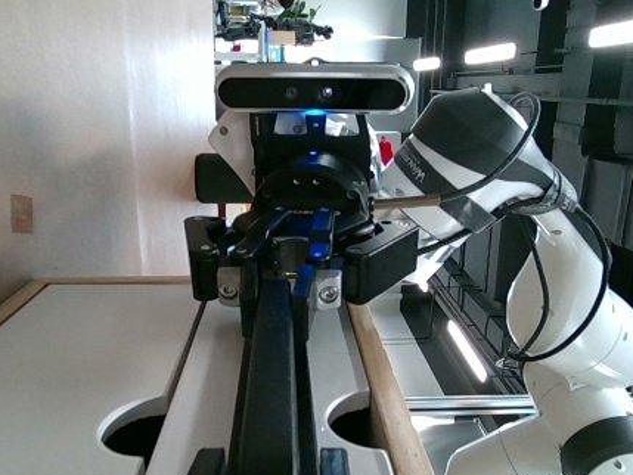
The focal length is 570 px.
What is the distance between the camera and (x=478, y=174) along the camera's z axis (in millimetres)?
466

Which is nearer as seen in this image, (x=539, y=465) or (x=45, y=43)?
(x=45, y=43)

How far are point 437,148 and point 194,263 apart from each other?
26.4cm

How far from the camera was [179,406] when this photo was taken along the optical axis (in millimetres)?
218

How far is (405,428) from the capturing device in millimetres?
204

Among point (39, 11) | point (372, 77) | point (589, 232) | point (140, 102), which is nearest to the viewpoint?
point (372, 77)

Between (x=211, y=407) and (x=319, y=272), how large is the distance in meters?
0.08

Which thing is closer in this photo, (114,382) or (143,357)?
(114,382)

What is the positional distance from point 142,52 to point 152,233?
213 mm

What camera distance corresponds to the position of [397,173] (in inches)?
19.66

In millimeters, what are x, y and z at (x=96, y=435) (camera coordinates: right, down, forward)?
(-80, 73, 204)

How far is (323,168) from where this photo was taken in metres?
0.30

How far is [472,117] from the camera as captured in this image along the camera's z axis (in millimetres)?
462

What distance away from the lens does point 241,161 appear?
1.085 ft

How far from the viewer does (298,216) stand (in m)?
0.29

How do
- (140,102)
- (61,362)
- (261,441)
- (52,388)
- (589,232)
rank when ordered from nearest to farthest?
1. (261,441)
2. (52,388)
3. (61,362)
4. (589,232)
5. (140,102)

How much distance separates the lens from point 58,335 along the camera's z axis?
11.22 inches

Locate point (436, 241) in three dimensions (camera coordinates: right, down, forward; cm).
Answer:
(10.2, 0.4, 48.9)

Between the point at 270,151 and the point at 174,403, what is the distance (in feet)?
0.48

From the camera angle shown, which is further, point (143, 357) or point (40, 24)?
point (40, 24)

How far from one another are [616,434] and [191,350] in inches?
19.07

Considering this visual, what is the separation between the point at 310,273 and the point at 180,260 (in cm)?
66.3

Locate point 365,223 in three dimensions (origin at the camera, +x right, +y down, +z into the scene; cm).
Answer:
(2.6, -0.7, 30.5)
